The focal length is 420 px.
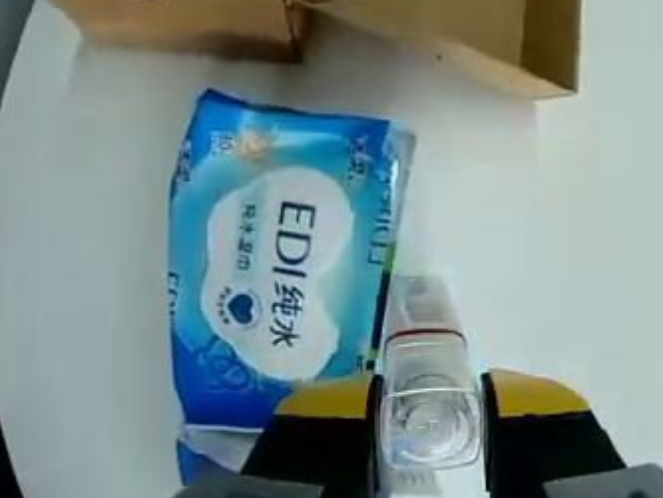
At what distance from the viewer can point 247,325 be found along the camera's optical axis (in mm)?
214

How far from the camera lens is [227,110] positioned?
0.195 m

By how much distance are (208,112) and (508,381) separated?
0.176 m

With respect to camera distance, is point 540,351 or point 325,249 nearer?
point 325,249

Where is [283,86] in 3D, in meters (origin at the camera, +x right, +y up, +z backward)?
(-0.032, 0.096, -0.239)

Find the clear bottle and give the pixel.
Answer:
(427, 407)

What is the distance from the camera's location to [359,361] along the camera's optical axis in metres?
0.211

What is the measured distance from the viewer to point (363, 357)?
21.0cm

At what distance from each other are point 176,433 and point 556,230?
28.4 centimetres

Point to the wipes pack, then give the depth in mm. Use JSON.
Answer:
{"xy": [275, 277], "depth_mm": 209}

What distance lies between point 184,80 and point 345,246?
15.1 cm

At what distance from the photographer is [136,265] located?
25.1 cm

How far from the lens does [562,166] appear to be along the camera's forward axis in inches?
9.02

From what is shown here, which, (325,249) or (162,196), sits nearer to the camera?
(325,249)

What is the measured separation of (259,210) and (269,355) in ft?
0.244

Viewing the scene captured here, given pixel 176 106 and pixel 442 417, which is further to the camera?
pixel 176 106

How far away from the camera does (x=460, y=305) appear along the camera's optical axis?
238 mm

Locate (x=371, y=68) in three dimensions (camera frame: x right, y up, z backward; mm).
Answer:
(21, 108, -235)

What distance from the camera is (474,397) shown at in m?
0.098
